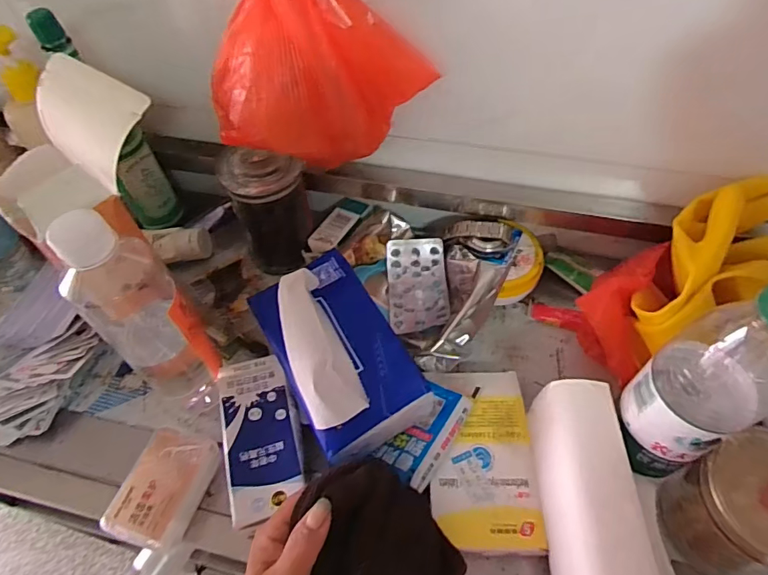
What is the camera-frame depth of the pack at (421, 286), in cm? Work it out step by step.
Edge pixels: (414, 239), (421, 331)
True span parallel to the image plane ≈ 9.0 cm
Span in the image = √((421 − 414)² + (331 − 239)²) = 92 px
Focal length ≈ 510 px
Depth = focal length × true span ÷ span in the image = 510 × 9.0 ÷ 92 = 49.9 cm
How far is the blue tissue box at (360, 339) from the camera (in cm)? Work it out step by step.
Edge pixels: (286, 274), (379, 446)
True span parallel to the image plane ≈ 15.3 cm
Span in the image = √((379 − 286)² + (446 − 274)²) = 196 px
Depth = focal length × true span ÷ span in the image = 510 × 15.3 ÷ 196 = 39.8 cm
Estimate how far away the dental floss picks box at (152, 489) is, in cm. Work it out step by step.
Edge pixels: (189, 434), (131, 544)
True span parallel to the image plane ≈ 9.7 cm
Span in the image = √((189 − 131)² + (544 − 434)²) = 124 px
Depth = focal length × true span ÷ span in the image = 510 × 9.7 ÷ 124 = 39.9 cm
